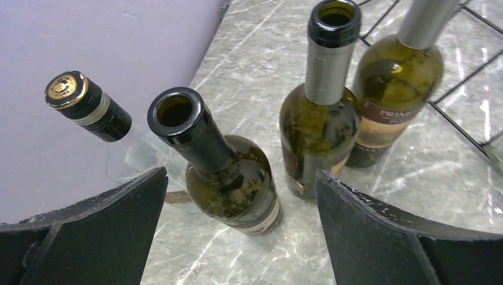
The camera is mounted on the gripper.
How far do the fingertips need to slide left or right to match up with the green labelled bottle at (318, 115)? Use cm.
The side offset from the fingertips to the green labelled bottle at (318, 115) works out to 5.9 cm right.
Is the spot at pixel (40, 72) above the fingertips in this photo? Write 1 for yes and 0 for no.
1.
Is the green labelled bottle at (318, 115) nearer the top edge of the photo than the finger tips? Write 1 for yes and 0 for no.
1.
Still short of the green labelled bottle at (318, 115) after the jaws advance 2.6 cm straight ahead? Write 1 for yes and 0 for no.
1
